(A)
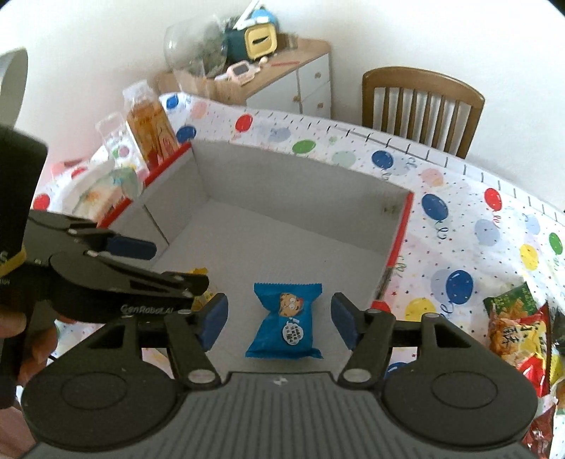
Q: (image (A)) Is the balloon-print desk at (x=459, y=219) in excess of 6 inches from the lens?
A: yes
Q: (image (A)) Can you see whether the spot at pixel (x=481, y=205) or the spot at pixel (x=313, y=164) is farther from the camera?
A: The spot at pixel (x=481, y=205) is the more distant one.
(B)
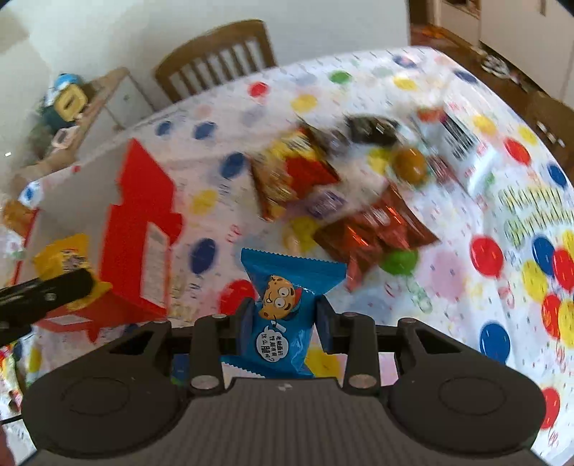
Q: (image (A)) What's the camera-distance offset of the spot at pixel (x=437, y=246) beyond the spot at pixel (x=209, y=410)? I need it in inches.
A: Roughly 9.9 inches.
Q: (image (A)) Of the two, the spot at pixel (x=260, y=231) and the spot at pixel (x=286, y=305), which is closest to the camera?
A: The spot at pixel (x=286, y=305) sits closer.
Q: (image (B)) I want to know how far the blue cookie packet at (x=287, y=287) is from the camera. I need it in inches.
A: About 5.3 inches.
